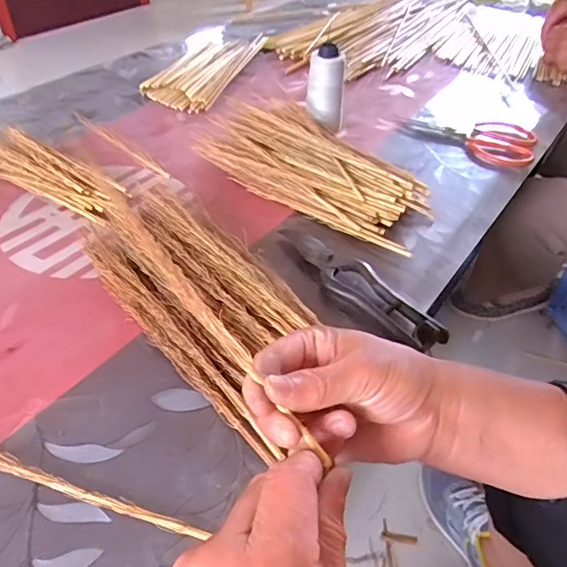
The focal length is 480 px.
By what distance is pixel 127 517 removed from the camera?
0.960 feet

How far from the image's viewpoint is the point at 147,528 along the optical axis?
289mm

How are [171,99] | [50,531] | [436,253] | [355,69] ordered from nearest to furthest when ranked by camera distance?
[50,531] < [436,253] < [171,99] < [355,69]

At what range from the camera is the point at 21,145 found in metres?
0.556

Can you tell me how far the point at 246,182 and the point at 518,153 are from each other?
0.364 m

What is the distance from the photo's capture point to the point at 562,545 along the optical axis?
0.373m

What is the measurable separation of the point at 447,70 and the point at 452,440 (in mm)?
765

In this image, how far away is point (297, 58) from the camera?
33.83 inches

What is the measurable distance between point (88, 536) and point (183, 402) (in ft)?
0.332

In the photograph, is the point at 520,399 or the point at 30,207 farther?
the point at 30,207

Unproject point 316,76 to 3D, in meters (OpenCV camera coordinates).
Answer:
(0.042, -0.263, 0.609)

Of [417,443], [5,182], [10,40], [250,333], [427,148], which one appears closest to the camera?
[417,443]

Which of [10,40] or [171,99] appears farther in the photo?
[10,40]

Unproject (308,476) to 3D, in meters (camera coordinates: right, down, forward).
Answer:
(0.010, 0.078, 0.194)

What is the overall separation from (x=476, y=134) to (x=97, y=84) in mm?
586

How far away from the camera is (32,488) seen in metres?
0.303

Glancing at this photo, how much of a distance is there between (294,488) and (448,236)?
1.279 ft

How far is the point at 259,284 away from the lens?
15.85 inches

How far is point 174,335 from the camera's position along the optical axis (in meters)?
0.381

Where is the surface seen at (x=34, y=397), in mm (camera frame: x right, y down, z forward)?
(-182, 84, 351)

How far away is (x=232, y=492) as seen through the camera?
1.011 ft

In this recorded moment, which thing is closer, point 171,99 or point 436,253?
point 436,253

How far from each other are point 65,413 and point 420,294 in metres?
0.312
